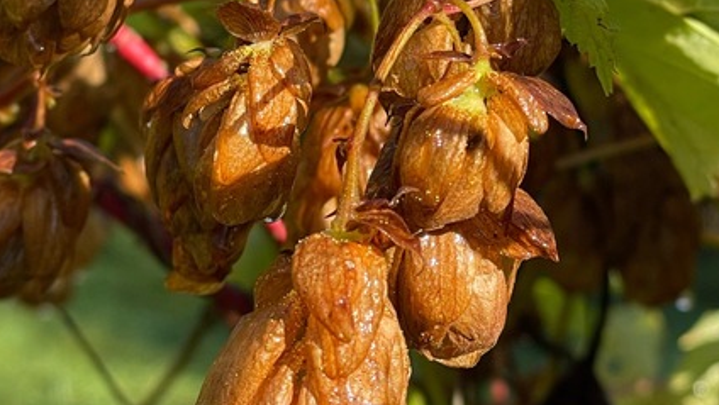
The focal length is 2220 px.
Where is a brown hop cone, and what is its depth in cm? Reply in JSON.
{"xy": [178, 197], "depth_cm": 33.0}
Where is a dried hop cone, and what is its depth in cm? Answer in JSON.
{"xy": [470, 143], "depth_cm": 29.5}
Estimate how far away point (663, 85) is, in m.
0.433
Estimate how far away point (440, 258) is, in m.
0.297
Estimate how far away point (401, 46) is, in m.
0.302
